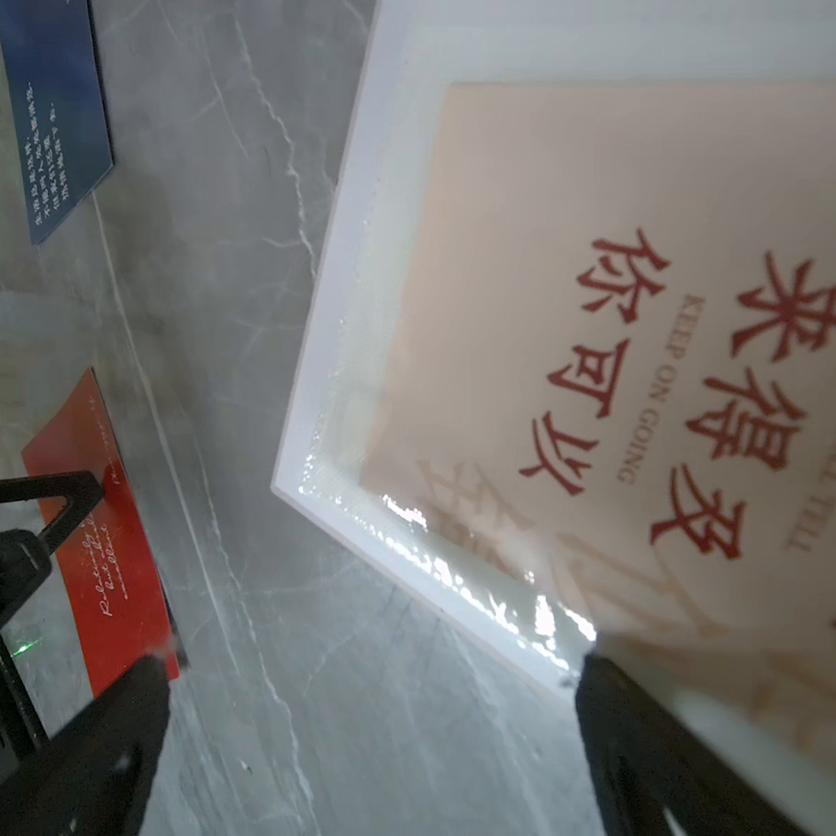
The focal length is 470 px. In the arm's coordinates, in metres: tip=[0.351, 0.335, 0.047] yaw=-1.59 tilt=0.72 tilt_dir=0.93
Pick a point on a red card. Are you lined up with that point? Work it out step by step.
Red card: pixel (105, 561)
Where the gripper would land if lowered straight down: (451, 613)
Offset right in the picture ≈ -0.192 m
Offset up in the picture ≈ -0.030 m, after correcting for the viewing angle (in raw pixels, the point is above the landing spot)
Picture right, in the arm's axes = (cos(yaw), sin(yaw)) = (cos(-1.59), sin(-1.59)) = (-0.019, -1.000)
Picture up, in the arm's axes = (-sin(yaw), cos(yaw)) = (1.000, -0.019)
Move = offset right × picture right + offset up × picture up = -0.192 × (-0.019, -1.000) + (-0.030) × (1.000, -0.019) = (-0.026, 0.193) m
Target = tip + move = (0.351, 0.335) + (-0.026, 0.193) = (0.325, 0.528) m
Distance to move = √((-0.026)² + 0.193²) = 0.195 m
Lined up (within 0.02 m)? 0.195 ≥ 0.02, so no
